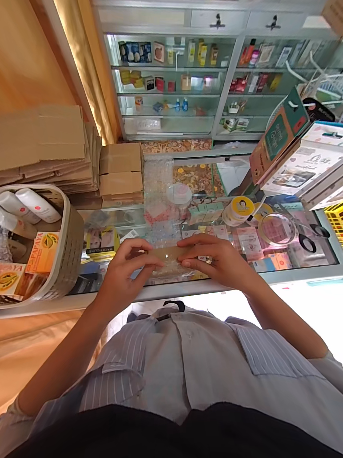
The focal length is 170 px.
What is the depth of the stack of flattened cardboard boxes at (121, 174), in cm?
42.9
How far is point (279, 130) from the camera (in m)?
0.30
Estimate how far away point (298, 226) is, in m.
0.42
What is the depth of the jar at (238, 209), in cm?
64.0
